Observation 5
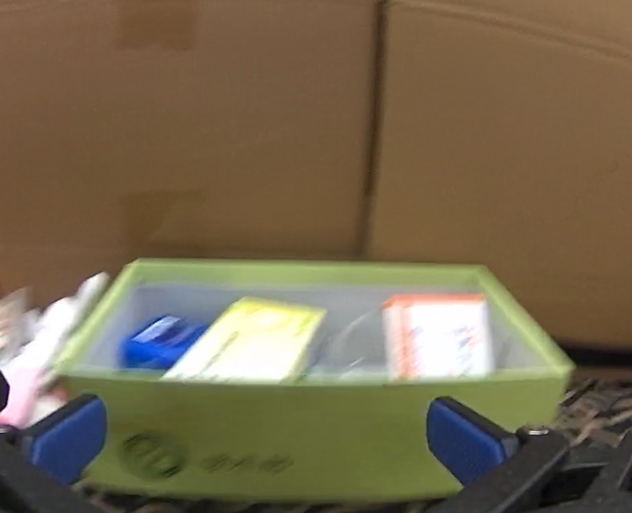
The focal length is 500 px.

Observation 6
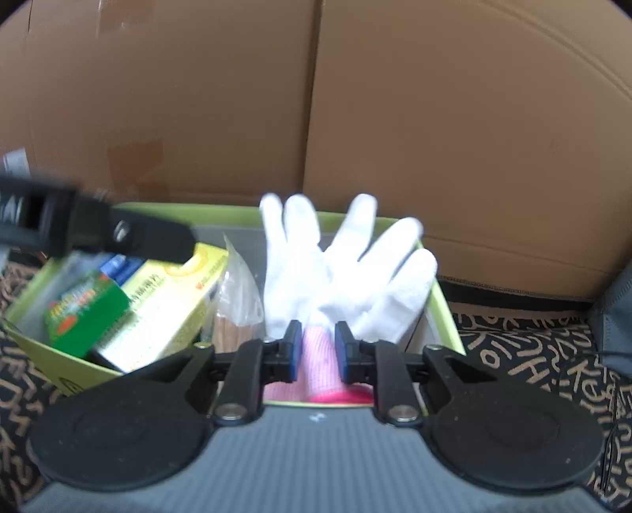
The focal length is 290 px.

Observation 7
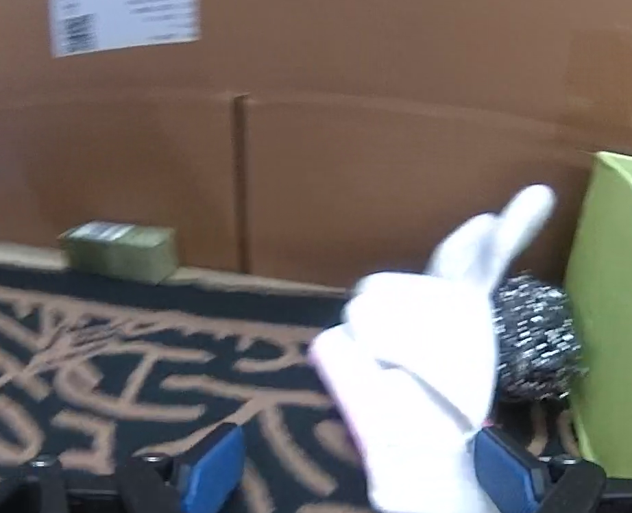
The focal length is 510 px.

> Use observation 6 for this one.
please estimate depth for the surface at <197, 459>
Along the camera's viewing axis, the surface at <197, 459> is 0.046 meters out.
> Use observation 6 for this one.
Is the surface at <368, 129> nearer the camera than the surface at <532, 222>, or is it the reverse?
Of the surface at <368, 129> and the surface at <532, 222>, the lower depth value goes to the surface at <368, 129>.
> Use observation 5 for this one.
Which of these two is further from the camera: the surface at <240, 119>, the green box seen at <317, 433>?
Given the surface at <240, 119> and the green box seen at <317, 433>, the farther one from the lens is the surface at <240, 119>.
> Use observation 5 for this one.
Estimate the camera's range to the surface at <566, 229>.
The distance from the camera to the surface at <566, 229> is 0.427 meters.
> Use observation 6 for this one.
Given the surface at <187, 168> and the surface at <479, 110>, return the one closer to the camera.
For the surface at <187, 168> versus the surface at <479, 110>, closer to the camera is the surface at <479, 110>.
